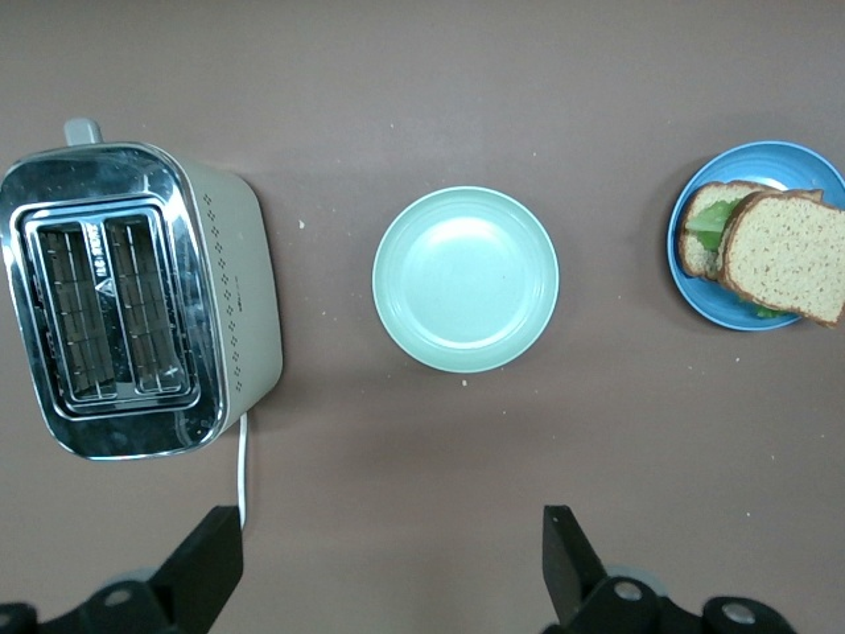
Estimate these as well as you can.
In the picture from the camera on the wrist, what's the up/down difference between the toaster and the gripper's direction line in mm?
95 mm up
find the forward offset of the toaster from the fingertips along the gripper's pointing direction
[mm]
about 245 mm
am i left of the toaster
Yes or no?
no
